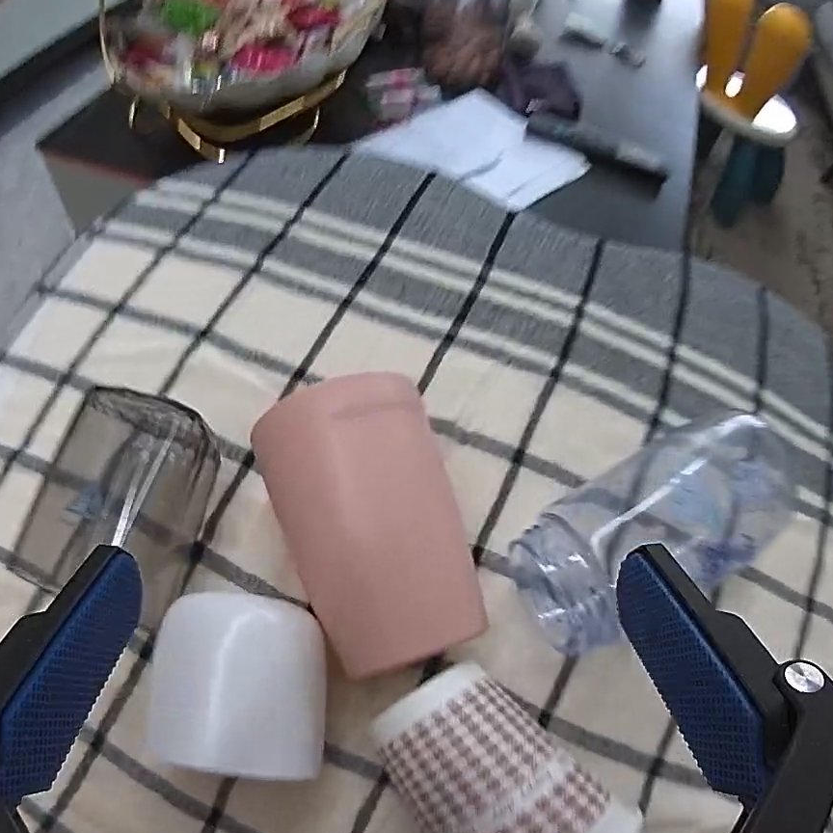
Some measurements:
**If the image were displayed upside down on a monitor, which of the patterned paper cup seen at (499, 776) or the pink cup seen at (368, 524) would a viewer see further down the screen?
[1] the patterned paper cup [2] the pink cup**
2

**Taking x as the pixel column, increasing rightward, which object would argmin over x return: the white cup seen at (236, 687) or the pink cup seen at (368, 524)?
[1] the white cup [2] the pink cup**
1

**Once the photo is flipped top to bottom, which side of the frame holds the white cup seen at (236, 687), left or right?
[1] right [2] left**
2

